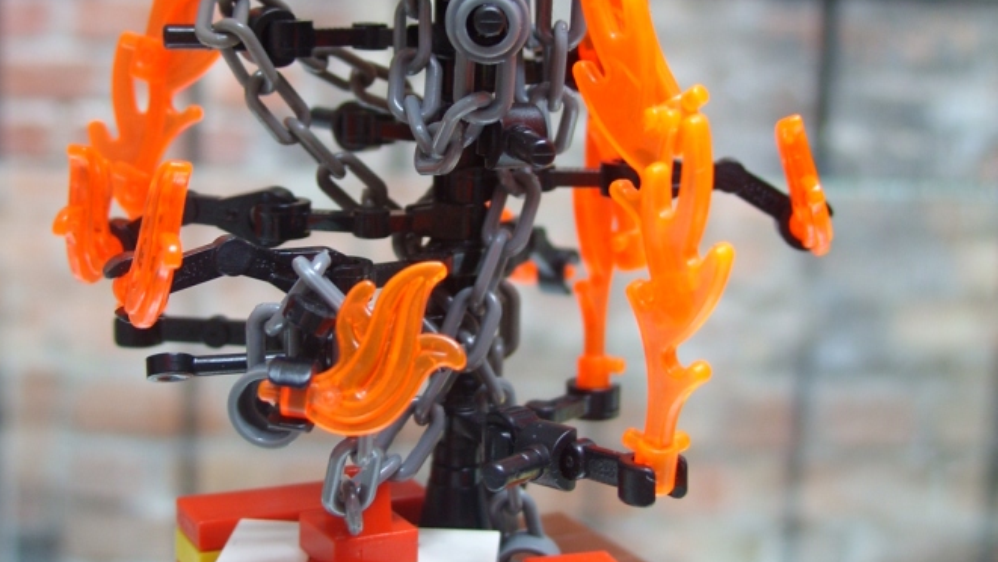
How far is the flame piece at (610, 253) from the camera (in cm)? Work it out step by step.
Opposite edges: (588, 119), (588, 391)
Real span ≈ 2.8 cm
Span in the image = 391 − 119 = 272 px
Focal length ≈ 1700 px
Distance = focal length × real span / span in the image = 1700 × 2.8 / 272 = 17.5 cm
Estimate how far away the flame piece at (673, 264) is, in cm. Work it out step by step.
Opposite edges: (651, 110), (666, 495)
Real span ≈ 3.2 cm
Span in the image = √((666 − 651)² + (495 − 110)²) = 385 px
Distance = focal length × real span / span in the image = 1700 × 3.2 / 385 = 14.1 cm
